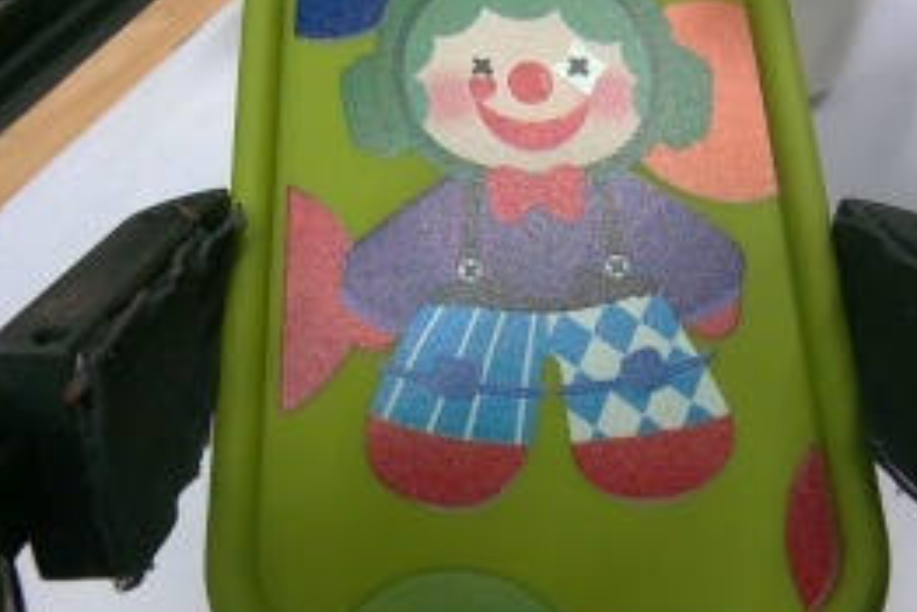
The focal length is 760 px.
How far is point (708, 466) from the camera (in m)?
0.084
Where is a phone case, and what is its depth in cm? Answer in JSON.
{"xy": [537, 435], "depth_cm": 8.3}
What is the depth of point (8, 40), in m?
1.851
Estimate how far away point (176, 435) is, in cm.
7.6
